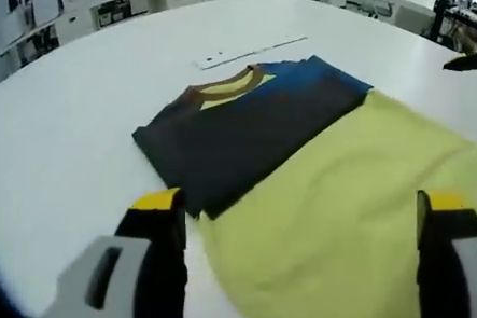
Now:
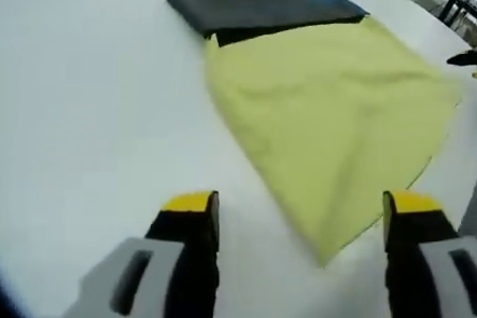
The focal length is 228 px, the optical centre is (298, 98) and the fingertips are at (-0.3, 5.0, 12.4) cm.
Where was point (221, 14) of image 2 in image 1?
[205, 168]
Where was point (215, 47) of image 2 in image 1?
[208, 223]
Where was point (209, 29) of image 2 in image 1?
[196, 207]
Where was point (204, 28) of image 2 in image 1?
[190, 206]
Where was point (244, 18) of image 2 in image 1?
[235, 165]
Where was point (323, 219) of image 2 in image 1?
out of view
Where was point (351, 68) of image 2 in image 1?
[374, 193]
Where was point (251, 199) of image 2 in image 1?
out of view
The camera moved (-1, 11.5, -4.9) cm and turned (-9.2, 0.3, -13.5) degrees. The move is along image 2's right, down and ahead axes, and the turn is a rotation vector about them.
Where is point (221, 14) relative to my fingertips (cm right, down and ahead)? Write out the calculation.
Match in image 1: (205, 168)
Lens distortion: too large to triangulate
Depth by eye ≈ 26.2 cm
Right of the camera ≈ -9.8 cm
Down from the camera ≈ -10.5 cm
Offset = (right, down, depth) - fingertips = (-9.8, -10.5, 26.2) - (-0.3, 5.0, 12.4) = (-9.5, -15.5, 13.8) cm
Is that point where the fingertips would close? no
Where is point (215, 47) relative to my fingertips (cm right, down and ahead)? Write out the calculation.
Match in image 1: (208, 223)
Lens distortion: too large to triangulate
Depth by eye ≈ 22.5 cm
Right of the camera ≈ -8.8 cm
Down from the camera ≈ -5.3 cm
Offset = (right, down, depth) - fingertips = (-8.8, -5.3, 22.5) - (-0.3, 5.0, 12.4) = (-8.5, -10.3, 10.1) cm
Is that point where the fingertips would close? no
